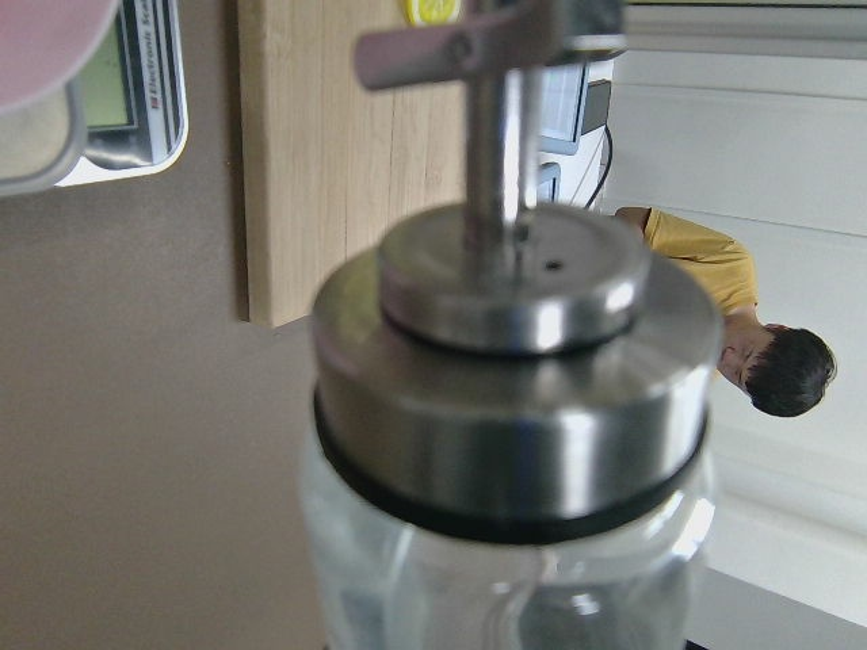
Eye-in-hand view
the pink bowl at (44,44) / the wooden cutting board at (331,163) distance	23.6 centimetres
